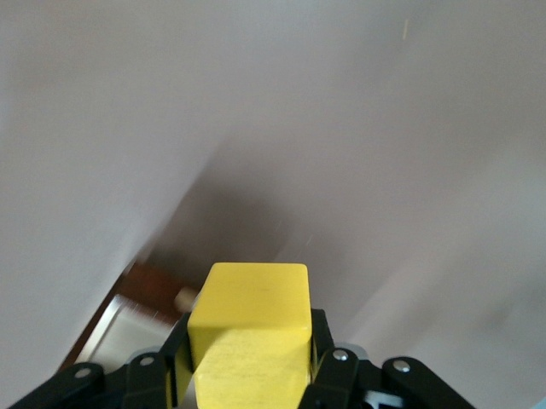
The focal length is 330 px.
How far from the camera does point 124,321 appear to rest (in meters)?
0.403

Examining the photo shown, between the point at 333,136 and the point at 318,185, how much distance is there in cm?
7.4

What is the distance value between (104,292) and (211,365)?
0.482 m

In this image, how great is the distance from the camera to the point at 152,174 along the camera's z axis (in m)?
0.464

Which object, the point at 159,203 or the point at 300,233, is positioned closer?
the point at 159,203

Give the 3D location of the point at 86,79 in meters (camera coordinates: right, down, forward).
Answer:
(-0.240, -0.161, 0.417)

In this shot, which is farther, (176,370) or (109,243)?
(109,243)

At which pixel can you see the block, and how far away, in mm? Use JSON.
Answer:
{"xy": [252, 328], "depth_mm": 126}

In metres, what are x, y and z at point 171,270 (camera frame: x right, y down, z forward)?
(-0.166, 0.103, 0.525)

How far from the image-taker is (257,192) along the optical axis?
0.487 meters

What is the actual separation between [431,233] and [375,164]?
15.4 cm

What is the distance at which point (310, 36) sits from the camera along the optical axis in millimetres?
411

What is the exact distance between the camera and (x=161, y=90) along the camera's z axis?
428 mm

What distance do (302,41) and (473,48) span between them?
224 mm

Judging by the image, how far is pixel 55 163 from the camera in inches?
17.74

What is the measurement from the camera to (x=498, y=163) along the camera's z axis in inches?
19.10

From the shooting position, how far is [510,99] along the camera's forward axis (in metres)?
0.451
